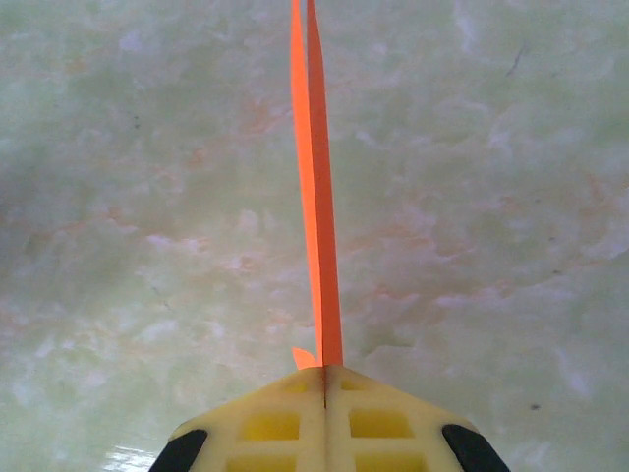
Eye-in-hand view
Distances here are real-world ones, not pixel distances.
### Distance, the point at 173,293 to the point at 582,389?
approximately 23.0 centimeters

### I want to know how far the point at 441,376 is from the camera.
approximately 20.4 centimeters

### Tell me the distance between the camera and the point at 83,39.
approximately 27.8 centimeters

### closer one? the point at 10,274 / the point at 582,389
the point at 582,389

### From the camera, how far is the point at 299,85?
approximately 25.6 centimeters

### From the camera's point of view, is the point at 178,243 more than 40 centimeters away? (Y/N)
N

### Has the point at 173,293 got more than 10 centimeters of space between it and the camera? (Y/N)
Y

### Please determine how far apart the point at 441,376 and the point at 178,243 are.
approximately 17.1 centimeters

